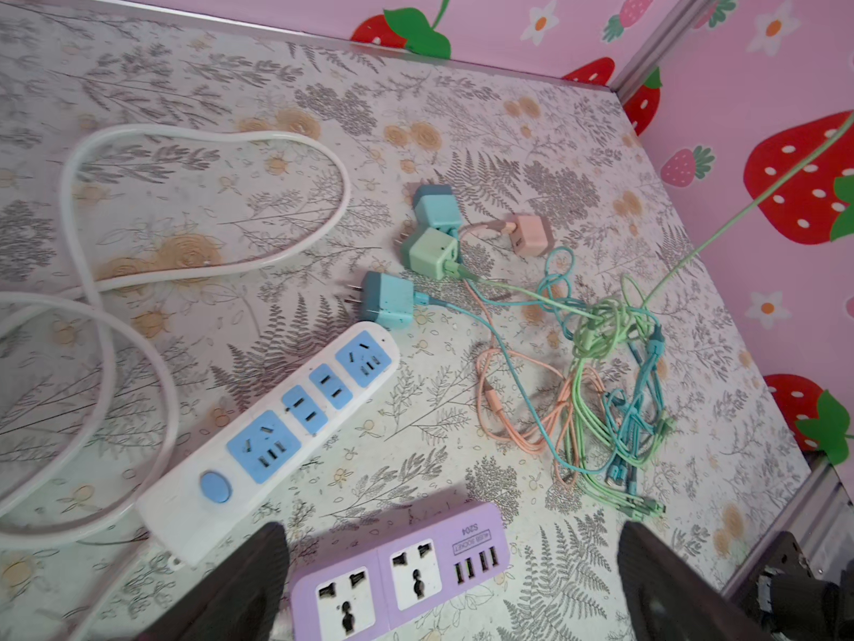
Q1. If we only count the gripper's forward direction, how far is the white power strip at pixel (219, 484) from the fingertips?
A1. 9.6 centimeters

Q2. Which side would I find the white power strip at pixel (219, 484) on relative to my fingers, left or right?
A2. left

Q3. How much space is there between your fingertips and the teal plug at pixel (387, 301)?
A3. 23.8 centimeters

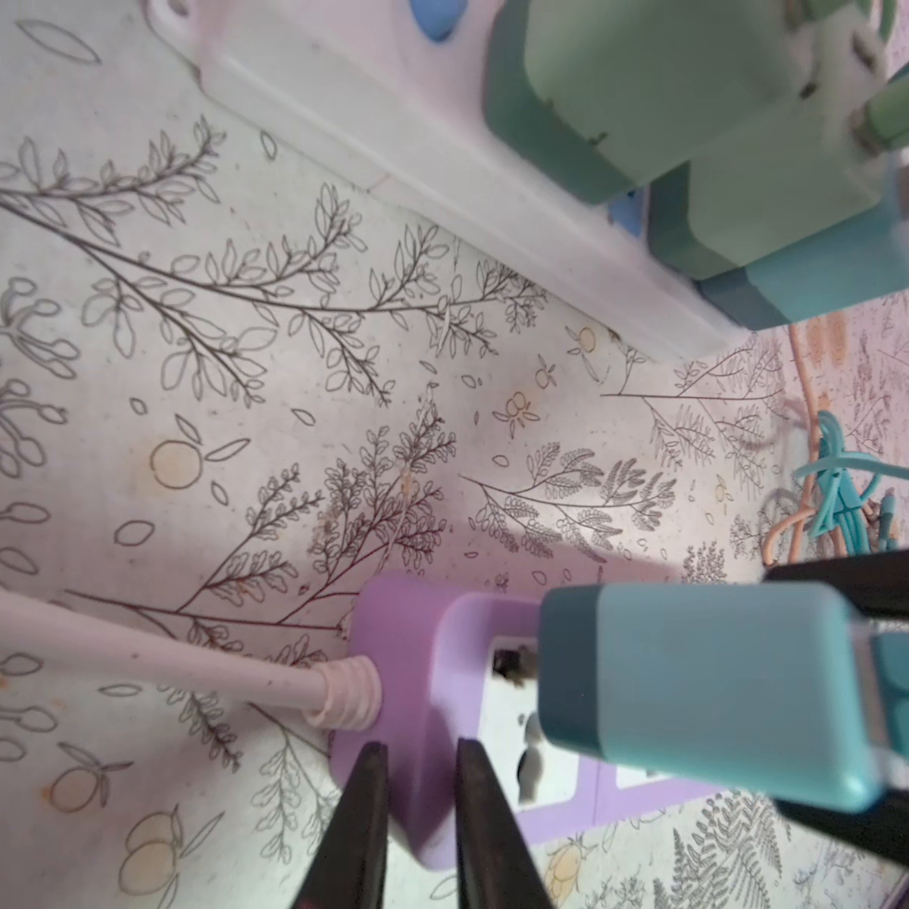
Q4. If we only count the gripper's forward direction, how far is the white power strip at pixel (332, 70) from the fingertips?
A4. 4.7 centimeters

Q5. Which side would I find the white power strip at pixel (332, 70) on relative to my fingers, left or right?
A5. left

Q6. How much space is there between your fingertips and the purple power strip at pixel (423, 626)?
A6. 2.4 centimeters

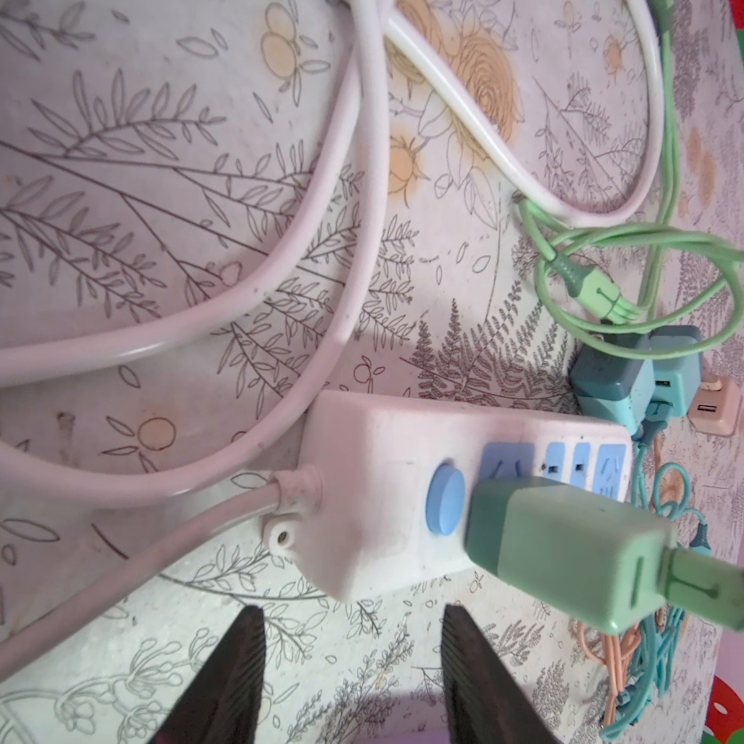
Q7. If we only count the gripper's forward direction, how far is the round blue button at pixel (445, 491) from the fingertips?
A7. 3.1 centimeters

Q8. Which side would I find the round blue button at pixel (445, 491) on relative to my fingers, left or right?
A8. right

Q9. How much space is there between your fingertips and the white power strip at pixel (367, 546)?
A9. 1.6 centimeters

